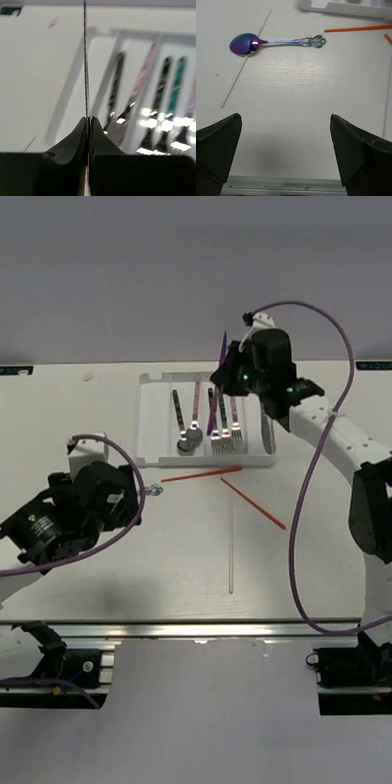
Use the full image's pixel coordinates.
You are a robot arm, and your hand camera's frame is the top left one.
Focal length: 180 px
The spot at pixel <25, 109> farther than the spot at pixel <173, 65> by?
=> 0.138 m
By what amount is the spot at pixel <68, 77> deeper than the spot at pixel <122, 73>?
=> 0.061 m
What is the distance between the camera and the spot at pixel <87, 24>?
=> 0.437 m
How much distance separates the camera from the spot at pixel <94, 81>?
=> 0.386 m
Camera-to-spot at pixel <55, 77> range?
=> 0.439 m
